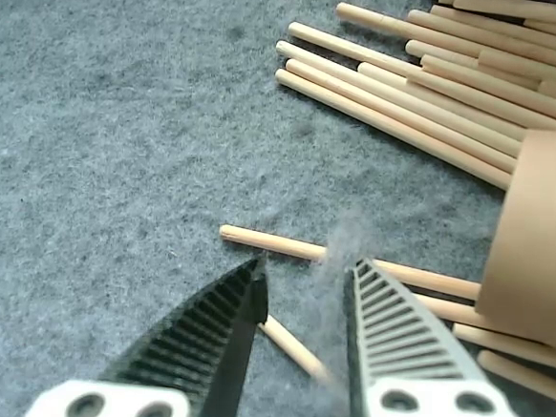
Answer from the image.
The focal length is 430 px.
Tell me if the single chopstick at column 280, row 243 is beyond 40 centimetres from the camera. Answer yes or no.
no

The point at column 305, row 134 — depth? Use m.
0.176 metres

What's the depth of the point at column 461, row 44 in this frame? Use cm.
16.4 centimetres

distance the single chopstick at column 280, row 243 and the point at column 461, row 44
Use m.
0.103 metres

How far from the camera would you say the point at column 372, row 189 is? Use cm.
16.3 centimetres

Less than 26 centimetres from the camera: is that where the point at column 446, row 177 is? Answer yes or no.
yes

